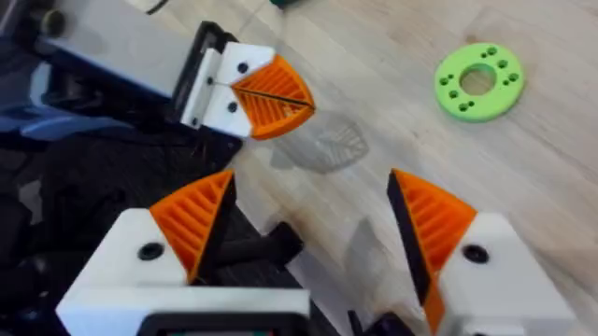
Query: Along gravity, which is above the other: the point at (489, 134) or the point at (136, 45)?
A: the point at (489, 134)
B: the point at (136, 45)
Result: B
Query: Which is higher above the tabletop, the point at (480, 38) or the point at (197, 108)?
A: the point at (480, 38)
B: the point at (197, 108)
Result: B
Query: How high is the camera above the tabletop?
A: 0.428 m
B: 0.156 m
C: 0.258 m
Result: A
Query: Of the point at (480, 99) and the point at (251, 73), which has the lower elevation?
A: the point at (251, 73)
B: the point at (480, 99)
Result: B
